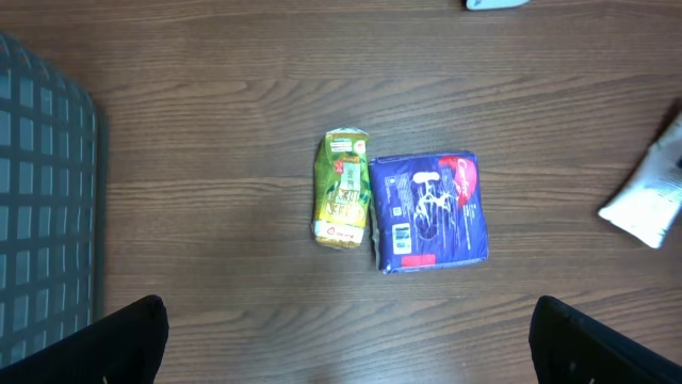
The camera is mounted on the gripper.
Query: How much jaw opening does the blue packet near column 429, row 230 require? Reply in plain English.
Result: Around 120 mm, I'd say.
